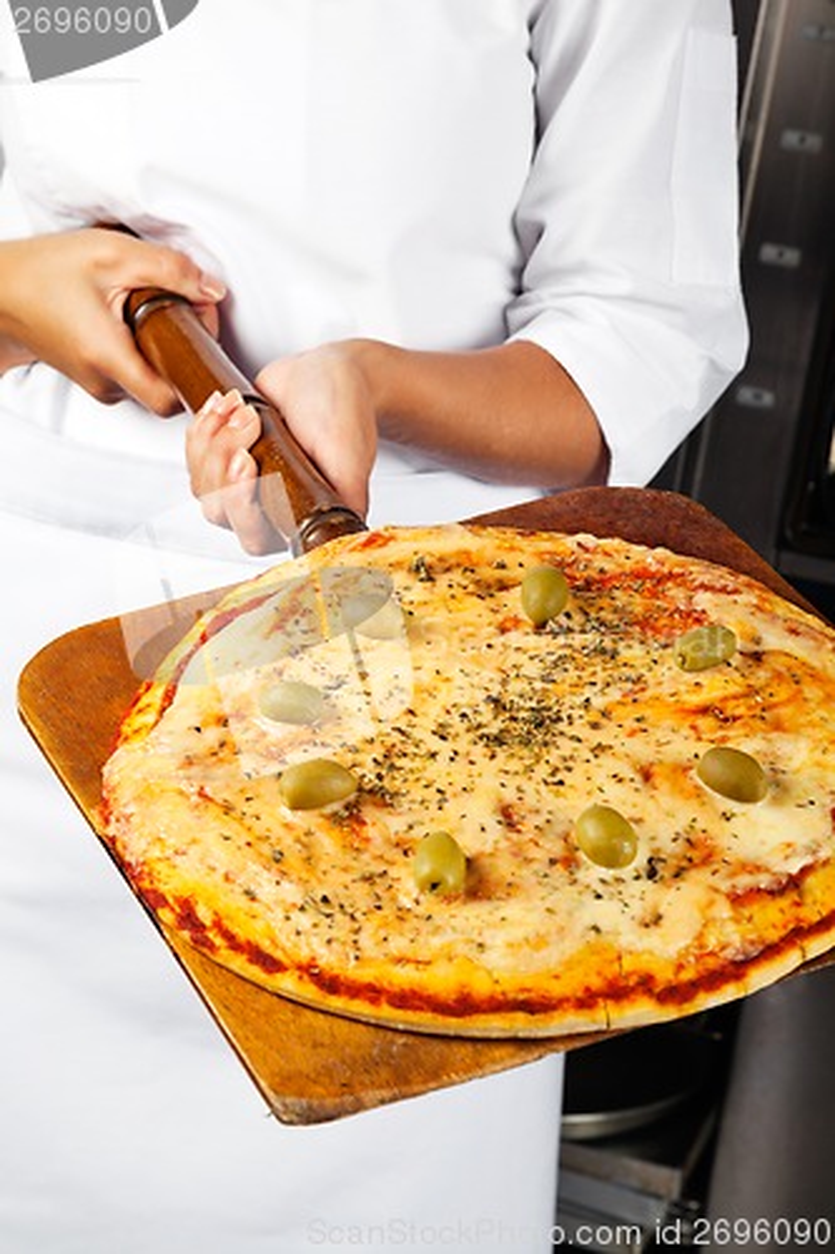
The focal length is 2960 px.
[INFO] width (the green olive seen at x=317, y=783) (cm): 2.0
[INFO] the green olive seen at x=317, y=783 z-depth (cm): 117.9
